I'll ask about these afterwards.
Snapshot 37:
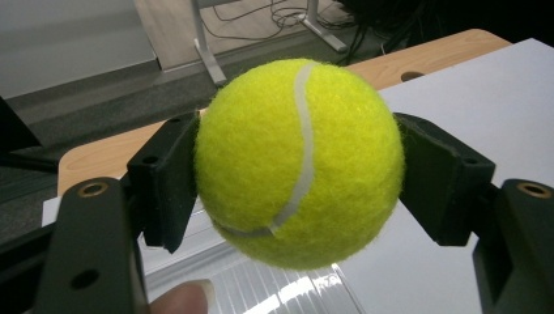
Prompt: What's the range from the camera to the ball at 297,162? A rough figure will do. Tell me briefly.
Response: The ball at 297,162 is at a depth of 8 cm.

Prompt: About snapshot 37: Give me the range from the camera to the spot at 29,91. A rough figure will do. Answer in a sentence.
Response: Measured from the camera, the spot at 29,91 is 148 cm away.

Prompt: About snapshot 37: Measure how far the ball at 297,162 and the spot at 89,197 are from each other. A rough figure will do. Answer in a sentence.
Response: As the crow flies, the ball at 297,162 to the spot at 89,197 is 5 cm.

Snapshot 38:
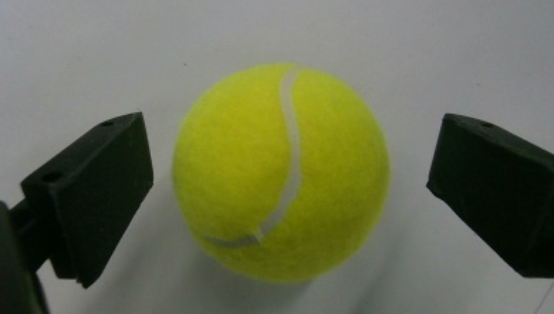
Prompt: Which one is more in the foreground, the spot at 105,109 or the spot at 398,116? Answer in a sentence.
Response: Depth-wise, of the spot at 105,109 and the spot at 398,116, the nearer is the spot at 105,109.

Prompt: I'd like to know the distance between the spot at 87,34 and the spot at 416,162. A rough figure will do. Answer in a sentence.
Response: As the crow flies, the spot at 87,34 to the spot at 416,162 is 16 cm.

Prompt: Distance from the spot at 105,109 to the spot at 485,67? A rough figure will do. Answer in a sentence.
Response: A straight line from the spot at 485,67 to the spot at 105,109 would be 18 cm long.

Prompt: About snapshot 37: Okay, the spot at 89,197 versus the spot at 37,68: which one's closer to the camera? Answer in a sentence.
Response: Of the spot at 89,197 and the spot at 37,68, nearest the camera position is the spot at 89,197.

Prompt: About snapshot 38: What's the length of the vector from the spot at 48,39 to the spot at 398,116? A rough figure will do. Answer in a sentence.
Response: A string stretched from the spot at 48,39 to the spot at 398,116 would measure 16 cm.

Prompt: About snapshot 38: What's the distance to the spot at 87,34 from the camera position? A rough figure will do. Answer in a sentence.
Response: The estimated depth of the spot at 87,34 from the camera is 13 cm.

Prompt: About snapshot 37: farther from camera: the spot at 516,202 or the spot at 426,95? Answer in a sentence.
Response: Of the two, the spot at 516,202 and the spot at 426,95, the farther is the spot at 426,95.

